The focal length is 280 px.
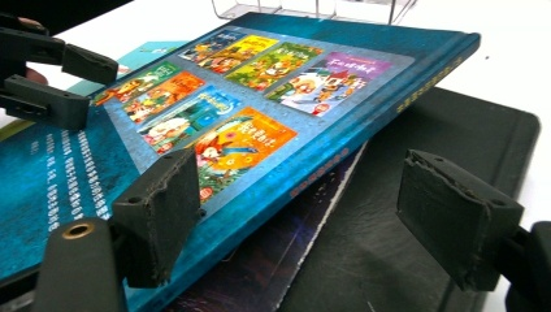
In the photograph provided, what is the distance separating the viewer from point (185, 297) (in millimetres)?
109

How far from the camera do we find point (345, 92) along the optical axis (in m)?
0.137

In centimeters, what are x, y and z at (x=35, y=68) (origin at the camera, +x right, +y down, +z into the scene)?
(-30.0, -11.1, 35.2)

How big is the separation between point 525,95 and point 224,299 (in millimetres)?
268

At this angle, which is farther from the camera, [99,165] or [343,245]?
[99,165]

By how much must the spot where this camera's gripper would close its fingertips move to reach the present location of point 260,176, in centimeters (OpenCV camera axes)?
(-1.4, 0.0, 0.0)

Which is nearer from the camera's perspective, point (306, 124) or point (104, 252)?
point (104, 252)

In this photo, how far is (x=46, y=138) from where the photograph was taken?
0.190m

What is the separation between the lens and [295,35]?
20.3 centimetres

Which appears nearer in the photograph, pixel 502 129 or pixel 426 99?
pixel 502 129

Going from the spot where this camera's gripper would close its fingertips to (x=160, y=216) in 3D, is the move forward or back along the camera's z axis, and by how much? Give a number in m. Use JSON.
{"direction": "back", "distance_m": 0.044}

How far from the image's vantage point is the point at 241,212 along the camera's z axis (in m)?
0.102

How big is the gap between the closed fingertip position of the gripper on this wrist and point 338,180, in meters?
0.031

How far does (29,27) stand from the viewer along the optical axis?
21.9 cm

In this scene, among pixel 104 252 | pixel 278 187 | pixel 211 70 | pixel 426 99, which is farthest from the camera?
pixel 211 70

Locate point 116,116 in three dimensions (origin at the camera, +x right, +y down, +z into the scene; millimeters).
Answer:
(-105, -27, 186)

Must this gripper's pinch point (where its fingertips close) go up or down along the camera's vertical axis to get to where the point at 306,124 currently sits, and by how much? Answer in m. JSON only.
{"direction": "up", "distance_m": 0.023}

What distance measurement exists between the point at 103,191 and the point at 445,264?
129 millimetres

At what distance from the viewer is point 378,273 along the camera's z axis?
112mm

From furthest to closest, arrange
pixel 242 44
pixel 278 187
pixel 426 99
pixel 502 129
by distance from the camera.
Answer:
1. pixel 242 44
2. pixel 426 99
3. pixel 502 129
4. pixel 278 187

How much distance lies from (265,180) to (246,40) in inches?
5.94

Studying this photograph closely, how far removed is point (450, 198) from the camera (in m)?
0.072

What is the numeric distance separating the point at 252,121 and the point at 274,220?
1.96 inches

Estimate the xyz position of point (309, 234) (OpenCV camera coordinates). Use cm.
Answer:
(1.5, 3.3, 11.9)

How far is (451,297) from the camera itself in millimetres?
103

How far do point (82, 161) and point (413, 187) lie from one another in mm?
166

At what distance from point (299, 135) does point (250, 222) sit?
0.147ft
